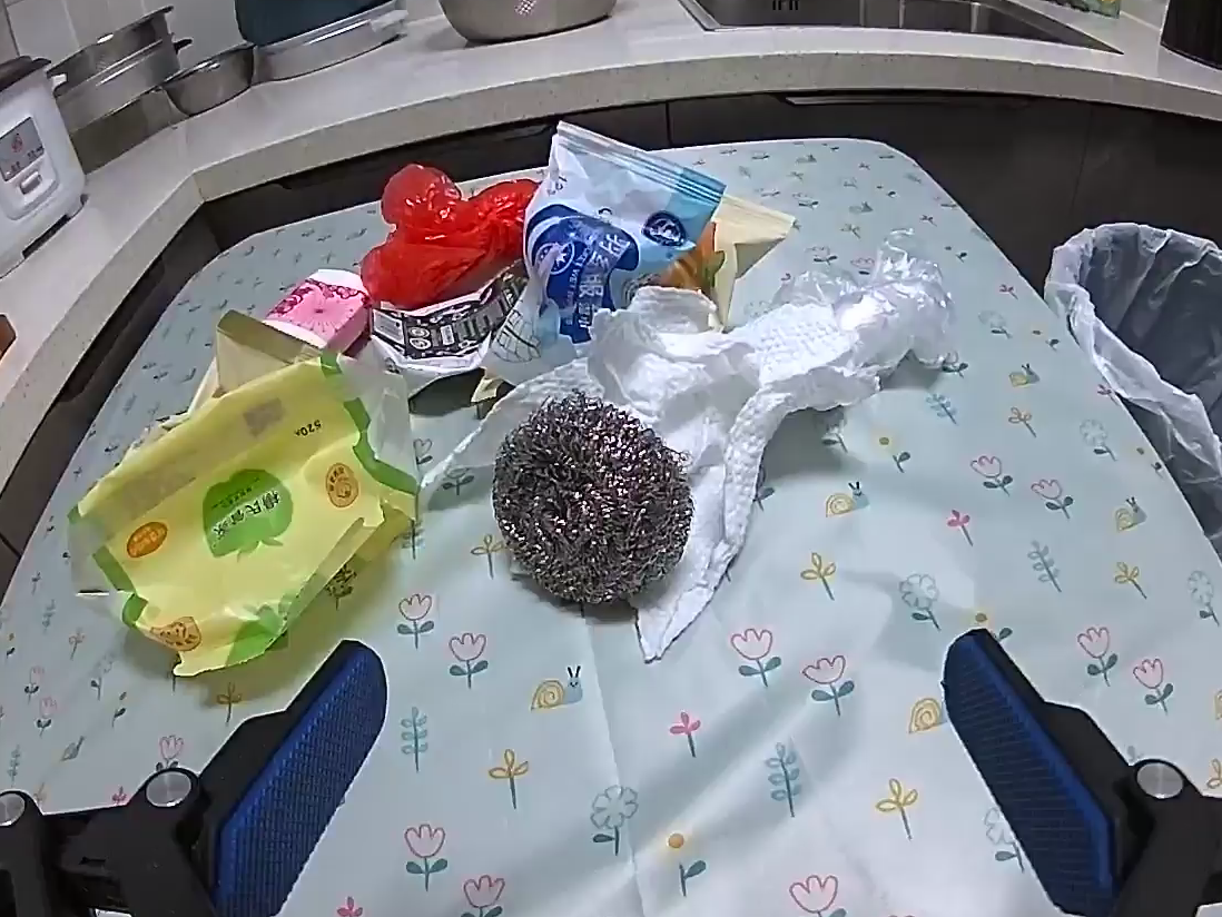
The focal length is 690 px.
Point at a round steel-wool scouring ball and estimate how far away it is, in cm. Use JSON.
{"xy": [591, 499], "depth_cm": 23.7}
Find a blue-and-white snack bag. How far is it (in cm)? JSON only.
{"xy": [594, 249], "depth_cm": 26.8}
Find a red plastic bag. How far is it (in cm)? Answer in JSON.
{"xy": [434, 235], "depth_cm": 38.0}
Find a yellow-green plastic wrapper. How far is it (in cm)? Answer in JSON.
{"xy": [233, 519], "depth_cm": 26.3}
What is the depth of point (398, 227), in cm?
38.6
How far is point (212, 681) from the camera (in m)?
0.244
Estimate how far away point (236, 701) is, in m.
0.237
